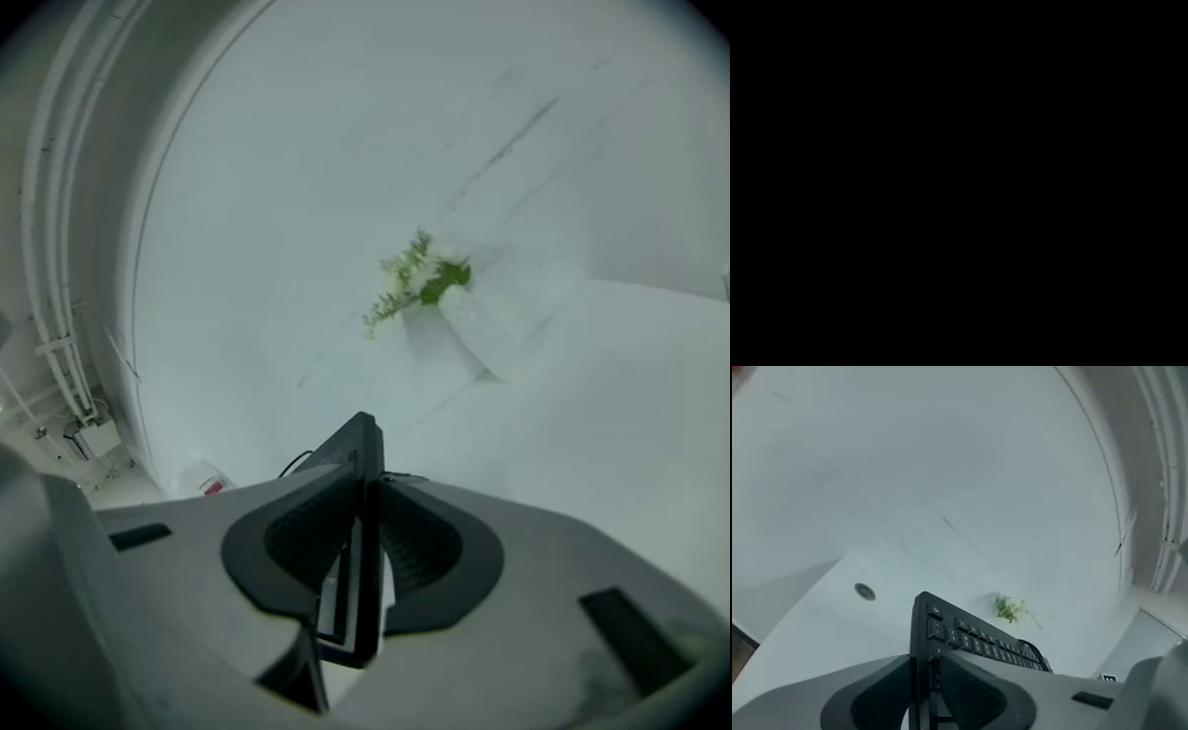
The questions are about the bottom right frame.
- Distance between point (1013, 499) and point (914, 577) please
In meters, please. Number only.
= 0.484
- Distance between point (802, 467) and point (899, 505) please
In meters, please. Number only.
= 0.342
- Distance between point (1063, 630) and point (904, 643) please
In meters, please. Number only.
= 1.371
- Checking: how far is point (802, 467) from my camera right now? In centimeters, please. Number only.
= 31.4
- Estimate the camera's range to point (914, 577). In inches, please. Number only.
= 20.6
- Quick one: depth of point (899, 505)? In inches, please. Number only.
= 18.1
